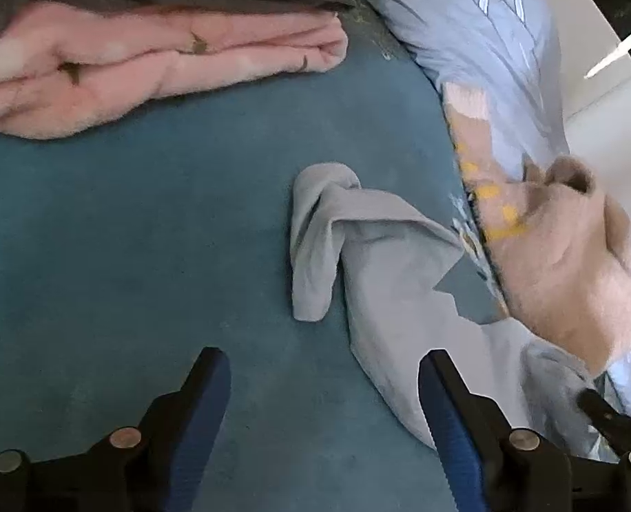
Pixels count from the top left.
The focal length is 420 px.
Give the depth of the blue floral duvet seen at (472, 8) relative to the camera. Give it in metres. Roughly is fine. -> About 0.75 metres.
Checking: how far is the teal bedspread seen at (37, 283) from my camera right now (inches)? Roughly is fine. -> About 5 inches.
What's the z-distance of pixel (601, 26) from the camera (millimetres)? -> About 1264 millimetres.
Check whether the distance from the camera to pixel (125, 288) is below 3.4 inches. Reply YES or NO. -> NO.
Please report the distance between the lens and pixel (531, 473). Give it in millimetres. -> About 64 millimetres.
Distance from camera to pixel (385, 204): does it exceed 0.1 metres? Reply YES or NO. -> YES.
